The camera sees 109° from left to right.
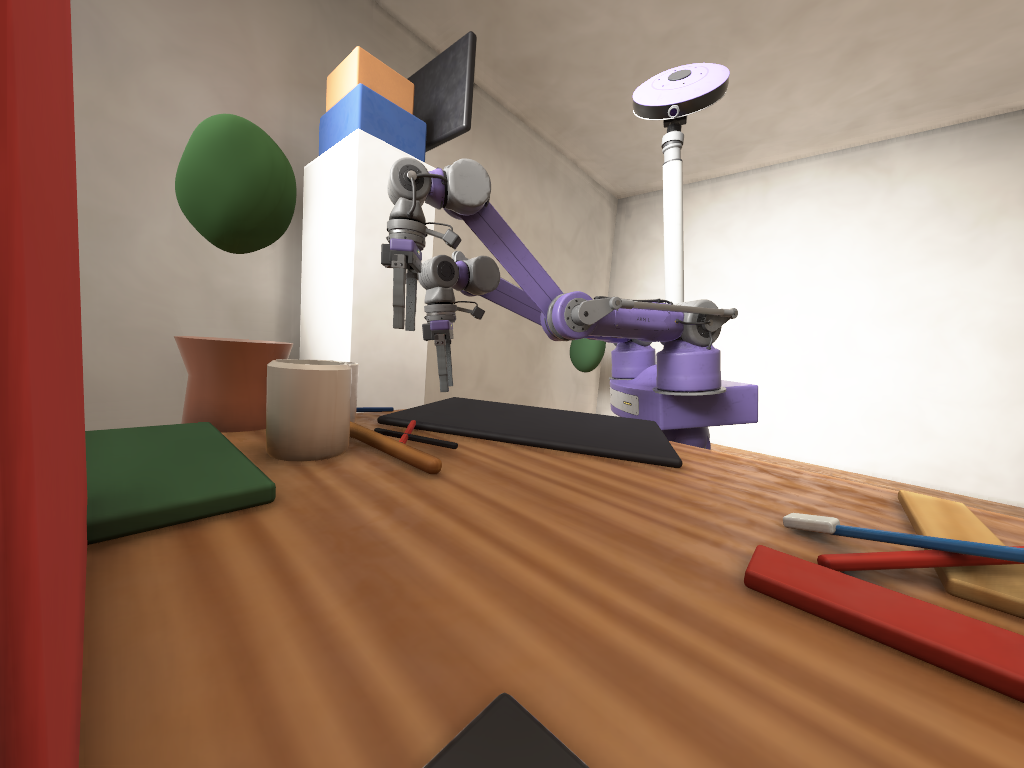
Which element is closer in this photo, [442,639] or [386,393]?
[442,639]

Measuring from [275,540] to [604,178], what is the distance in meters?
5.00

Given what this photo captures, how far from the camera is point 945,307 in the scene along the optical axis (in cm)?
302.9

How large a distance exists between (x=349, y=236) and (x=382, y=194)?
0.25 m

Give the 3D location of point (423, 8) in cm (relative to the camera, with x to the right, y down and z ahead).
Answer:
(-56.3, -238.9, 232.2)

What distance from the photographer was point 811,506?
382 millimetres

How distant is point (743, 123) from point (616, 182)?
1474 millimetres

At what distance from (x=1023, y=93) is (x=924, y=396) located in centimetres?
224.7

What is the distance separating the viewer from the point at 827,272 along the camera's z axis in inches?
138.30

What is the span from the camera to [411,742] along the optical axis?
0.13 m

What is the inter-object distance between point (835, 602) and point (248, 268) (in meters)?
2.52

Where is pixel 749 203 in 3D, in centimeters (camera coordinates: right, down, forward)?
(255.0, -193.8, 391.9)

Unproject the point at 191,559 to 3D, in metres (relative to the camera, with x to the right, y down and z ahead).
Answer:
(-0.190, 0.104, 0.216)

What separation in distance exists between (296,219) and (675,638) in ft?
8.54

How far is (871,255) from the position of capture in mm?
3312

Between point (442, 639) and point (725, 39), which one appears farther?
point (725, 39)

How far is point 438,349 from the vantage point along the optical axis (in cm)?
74.9

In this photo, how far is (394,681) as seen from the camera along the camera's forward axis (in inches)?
5.89

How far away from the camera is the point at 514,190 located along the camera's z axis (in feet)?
11.25

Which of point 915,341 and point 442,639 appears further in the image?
point 915,341

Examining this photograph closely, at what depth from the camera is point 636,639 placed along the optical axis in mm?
182

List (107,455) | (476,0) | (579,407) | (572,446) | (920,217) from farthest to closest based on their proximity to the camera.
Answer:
(579,407) → (920,217) → (476,0) → (572,446) → (107,455)

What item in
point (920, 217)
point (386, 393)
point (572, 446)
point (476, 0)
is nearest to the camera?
point (572, 446)
